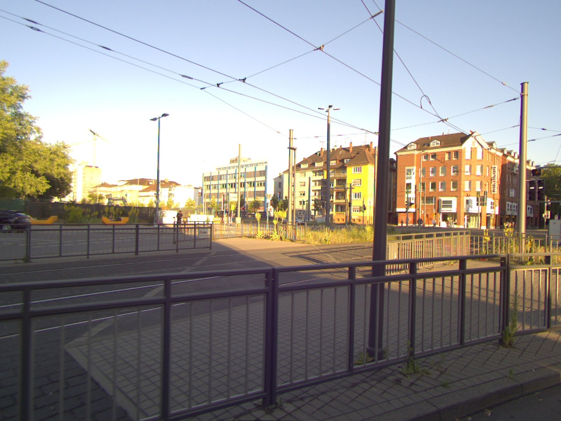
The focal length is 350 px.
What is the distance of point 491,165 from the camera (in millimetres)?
77742

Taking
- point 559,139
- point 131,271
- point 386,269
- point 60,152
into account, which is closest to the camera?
point 131,271

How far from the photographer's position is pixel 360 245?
15.6 m

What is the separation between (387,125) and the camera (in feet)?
10.0

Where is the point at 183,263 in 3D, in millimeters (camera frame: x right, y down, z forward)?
(-2537, 1333, 8846)

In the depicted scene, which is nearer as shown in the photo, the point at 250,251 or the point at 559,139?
the point at 250,251

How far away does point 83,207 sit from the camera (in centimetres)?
4270

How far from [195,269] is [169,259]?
6.28 feet

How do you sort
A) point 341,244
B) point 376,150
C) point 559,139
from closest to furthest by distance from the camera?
point 376,150
point 341,244
point 559,139

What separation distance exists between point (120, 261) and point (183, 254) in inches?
81.9

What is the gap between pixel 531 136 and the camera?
19787mm

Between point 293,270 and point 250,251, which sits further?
point 250,251

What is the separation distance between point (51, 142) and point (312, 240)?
1925 inches

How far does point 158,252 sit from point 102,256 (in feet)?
5.39

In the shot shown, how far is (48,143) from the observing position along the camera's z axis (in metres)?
48.9

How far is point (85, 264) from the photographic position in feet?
27.0

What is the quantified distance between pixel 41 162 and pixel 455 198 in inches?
3045

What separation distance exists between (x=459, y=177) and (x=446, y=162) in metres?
4.17

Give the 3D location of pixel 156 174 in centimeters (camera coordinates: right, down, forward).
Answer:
(-990, -277, 2700)

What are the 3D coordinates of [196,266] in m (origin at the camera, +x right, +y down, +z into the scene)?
(-2.05, 1.31, 8.27)

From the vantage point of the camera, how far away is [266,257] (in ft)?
34.6

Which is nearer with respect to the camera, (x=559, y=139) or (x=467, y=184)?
(x=559, y=139)

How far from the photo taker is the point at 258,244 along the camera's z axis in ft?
46.3
